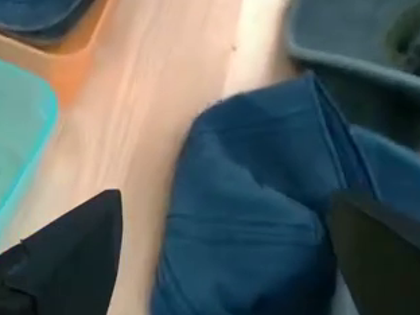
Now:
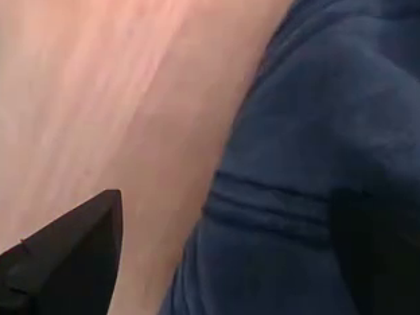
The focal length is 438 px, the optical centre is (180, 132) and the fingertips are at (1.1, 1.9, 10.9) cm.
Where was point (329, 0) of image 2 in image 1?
[197, 140]
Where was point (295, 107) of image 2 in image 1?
[197, 182]
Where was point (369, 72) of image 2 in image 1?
[221, 165]
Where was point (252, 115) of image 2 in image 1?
[179, 190]
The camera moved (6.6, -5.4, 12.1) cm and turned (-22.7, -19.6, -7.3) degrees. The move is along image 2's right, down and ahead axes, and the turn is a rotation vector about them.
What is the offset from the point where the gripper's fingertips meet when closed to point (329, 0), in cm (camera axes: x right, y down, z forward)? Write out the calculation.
In image 1: (197, 140)
Lens distortion: small
With the camera's turn undone = (197, 140) rotated by (22.7, 19.6, 7.3) degrees = (376, -37)
Disparity in x = 376 − 329 = 47 px
Pixels from centre = 376 − 180 = 196 px
Depth = (focal length × move right − pixels from centre × move ahead) / disparity = (438 × 6.6 − 196 × 12.1) / 47 = (2890.8 − 2371.6) / 47 = 519.2 / 47 = 11.0 cm
Right of the camera = (x − centre x) × depth / focal length = (329 − 180) × 11.0 / 438 = 3.7 cm
Down from the camera = (y − centre y) × depth / focal length = (0 − 132) × 11.0 / 438 = -3.3 cm
Offset = (right, down, depth) − fingertips = (3.7, -3.3, 11.0) − (1.1, 1.9, 10.9) = (2.6, -5.2, 0.1) cm
Would the fingertips close on that exact spot? no
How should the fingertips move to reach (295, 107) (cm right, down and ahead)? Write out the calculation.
In image 1: (197, 182)
Lens distortion: small
With the camera's turn undone = (197, 182) rotated by (22.7, 19.6, 7.3) degrees = (365, 13)
Disparity in y = 13 − 107 = -94 px
Pixels from centre = 13 − 132 = -119 px
Depth = (focal length × move down − pixels from centre × move ahead) / disparity = (438 × (-5.4) − (-119) × 12.1) / (-94) = (-2365.2 − (-1439.9)) / (-94) = -925.3 / (-94) = 9.8 cm
Right of the camera = (x − centre x) × depth / focal length = (295 − 180) × 9.8 / 438 = 2.6 cm
Down from the camera = (y − centre y) × depth / focal length = (107 − 132) × 9.8 / 438 = -0.6 cm
Offset = (right, down, depth) − fingertips = (2.6, -0.6, 9.8) − (1.1, 1.9, 10.9) = (1.5, -2.5, -1.1) cm
Would the fingertips close on that exact spot? no
